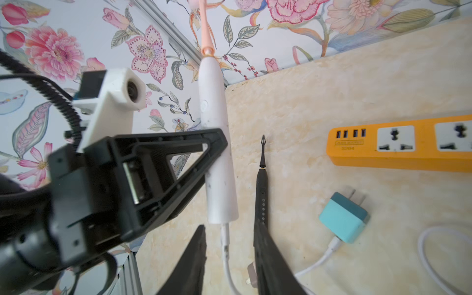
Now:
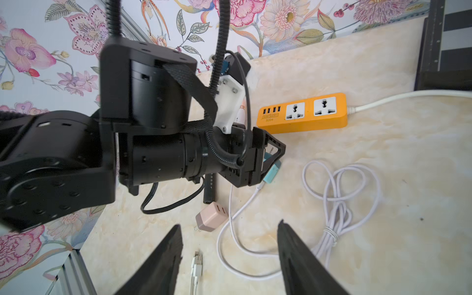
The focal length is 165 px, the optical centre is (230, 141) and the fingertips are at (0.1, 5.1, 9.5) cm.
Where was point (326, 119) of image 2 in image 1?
[466, 159]
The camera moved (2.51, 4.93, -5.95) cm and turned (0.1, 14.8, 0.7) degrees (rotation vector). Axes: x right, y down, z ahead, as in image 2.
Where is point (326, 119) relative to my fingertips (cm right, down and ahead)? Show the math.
In image 1: (466, 159)
Lens distortion: small
With the camera's turn undone = (466, 159) rotated by (-0.1, -14.8, -0.7) degrees = (370, 153)
Parallax in x = 370 - 326 = 44 px
Pixels from centre = 370 - 230 = 140 px
Depth = (focal length · move right - pixels from centre · move ahead) / parallax = (165 · 2.51 - 140 · (-5.95)) / 44 = (414.15 - (-833)) / 44 = 1247.15 / 44 = 28.3 cm
Right of the camera ≈ 16.4 cm
Down from the camera ≈ -3.6 cm
Offset = (right, down, depth) - fingertips = (16.4, -3.6, 28.3) - (0.1, 5.1, 9.5) = (16.3, -8.7, 18.8) cm
Between the fingers? no
